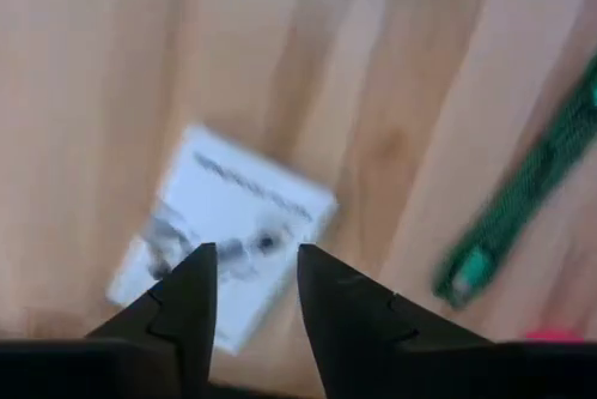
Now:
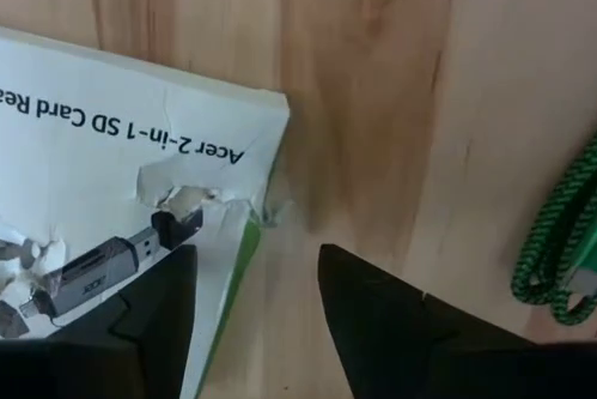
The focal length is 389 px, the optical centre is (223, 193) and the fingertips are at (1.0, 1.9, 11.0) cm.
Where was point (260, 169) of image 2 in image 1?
[315, 226]
